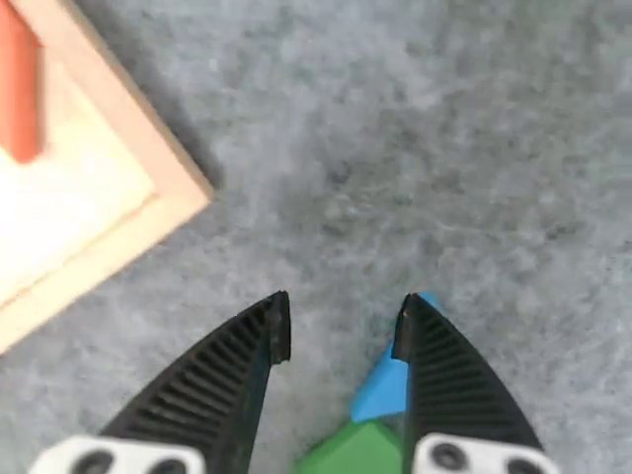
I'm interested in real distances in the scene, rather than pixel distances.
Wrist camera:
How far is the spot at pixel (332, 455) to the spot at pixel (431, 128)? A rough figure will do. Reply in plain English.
About 108 mm apart.

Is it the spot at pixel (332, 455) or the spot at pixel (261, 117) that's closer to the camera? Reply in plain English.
I'd say the spot at pixel (261, 117).

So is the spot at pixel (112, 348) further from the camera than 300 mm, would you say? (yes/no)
no

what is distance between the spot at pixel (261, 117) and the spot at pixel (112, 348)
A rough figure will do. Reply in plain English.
That's roughly 89 mm.

